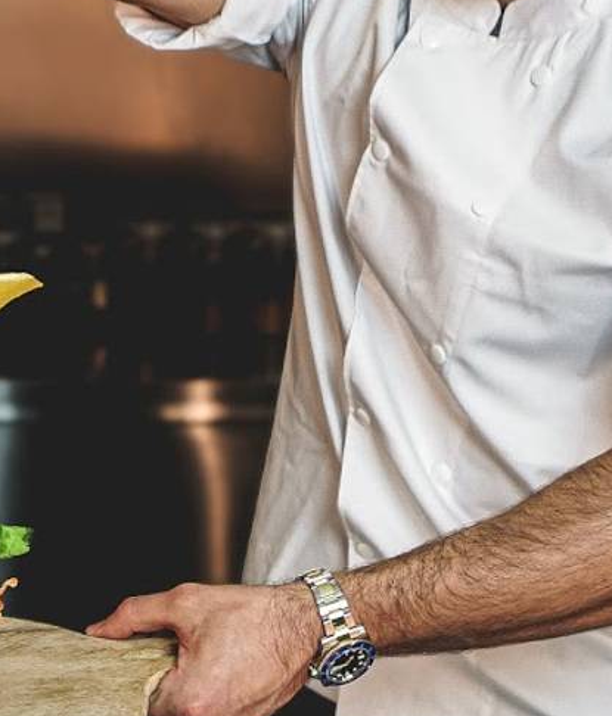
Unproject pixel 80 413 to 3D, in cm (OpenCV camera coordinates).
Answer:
(-44, 11, 374)

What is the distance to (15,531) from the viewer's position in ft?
5.35

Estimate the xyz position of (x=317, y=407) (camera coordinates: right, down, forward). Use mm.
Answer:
(13, 55, 2129)

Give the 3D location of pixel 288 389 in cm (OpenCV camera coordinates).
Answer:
(-2, 4, 221)

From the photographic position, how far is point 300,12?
2130 mm

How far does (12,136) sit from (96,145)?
0.19 metres

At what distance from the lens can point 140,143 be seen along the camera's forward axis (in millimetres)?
4296

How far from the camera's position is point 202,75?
14.1ft

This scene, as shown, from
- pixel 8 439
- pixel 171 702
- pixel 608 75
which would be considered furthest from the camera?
pixel 8 439

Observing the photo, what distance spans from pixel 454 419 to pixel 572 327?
159mm

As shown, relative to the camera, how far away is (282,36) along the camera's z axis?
84.2 inches

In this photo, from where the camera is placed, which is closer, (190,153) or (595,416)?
(595,416)

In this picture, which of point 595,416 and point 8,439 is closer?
point 595,416

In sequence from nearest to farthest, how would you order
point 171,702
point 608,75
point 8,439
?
point 171,702
point 608,75
point 8,439

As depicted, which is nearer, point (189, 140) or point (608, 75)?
point (608, 75)

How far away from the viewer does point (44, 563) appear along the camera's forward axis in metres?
3.72

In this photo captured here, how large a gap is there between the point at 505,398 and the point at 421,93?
327 mm

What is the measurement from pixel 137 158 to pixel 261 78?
0.33 metres

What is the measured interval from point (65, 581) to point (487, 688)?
6.04 feet

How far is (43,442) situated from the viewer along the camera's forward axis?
3.72m

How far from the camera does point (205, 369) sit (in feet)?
13.0

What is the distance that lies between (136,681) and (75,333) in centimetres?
246

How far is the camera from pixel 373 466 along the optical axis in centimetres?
203
